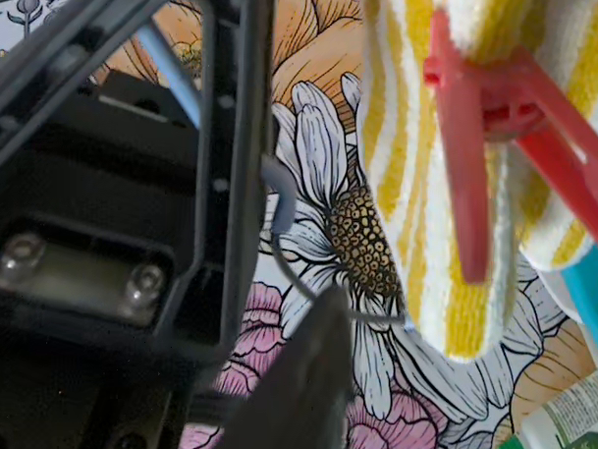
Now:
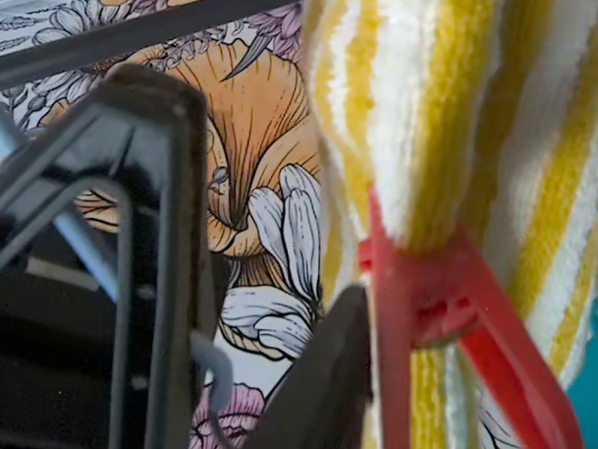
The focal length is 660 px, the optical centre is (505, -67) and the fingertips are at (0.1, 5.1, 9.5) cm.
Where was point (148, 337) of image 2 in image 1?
[228, 143]
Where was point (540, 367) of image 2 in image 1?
out of view
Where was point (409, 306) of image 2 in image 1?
[478, 105]
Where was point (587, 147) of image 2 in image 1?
out of view
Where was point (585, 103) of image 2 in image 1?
out of view
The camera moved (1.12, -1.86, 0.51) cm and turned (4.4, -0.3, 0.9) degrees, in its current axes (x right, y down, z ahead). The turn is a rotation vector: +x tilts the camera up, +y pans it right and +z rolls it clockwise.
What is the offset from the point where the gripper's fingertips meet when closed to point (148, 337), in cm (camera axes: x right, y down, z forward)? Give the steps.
Same point in image 1: (228, 143)
Lens distortion: small, but non-square pixels can throw off triangulation
Estimated depth ~ 11.5 cm
Right of the camera ~ -6.2 cm
Down from the camera ~ 6.5 cm
From the fingertips = (right, down, depth) - fingertips = (-6.2, 6.5, 11.5) - (0.1, 5.1, 9.5) = (-6.3, 1.4, 2.0) cm
Between the fingers? no
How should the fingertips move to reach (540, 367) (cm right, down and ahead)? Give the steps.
Same point in image 1: out of view, so can't triangulate
Estimated depth ~ 9.3 cm
Right of the camera ~ 0.5 cm
Down from the camera ~ 5.7 cm
From the fingertips = (right, down, depth) - fingertips = (0.5, 5.7, 9.3) - (0.1, 5.1, 9.5) = (0.4, 0.6, -0.2) cm
Between the fingers? yes
